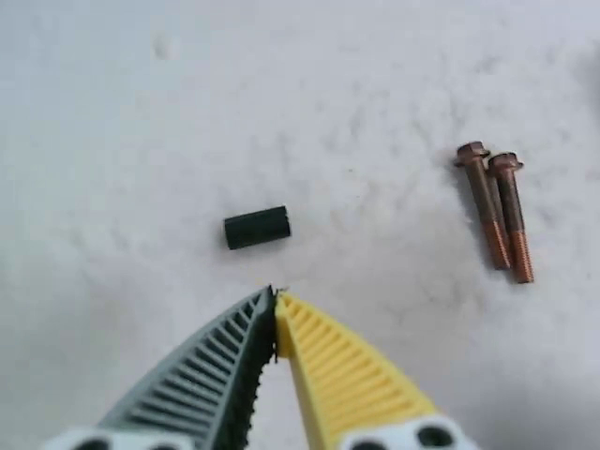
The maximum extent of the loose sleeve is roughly 39 millimetres.
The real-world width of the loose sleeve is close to 20 millimetres.
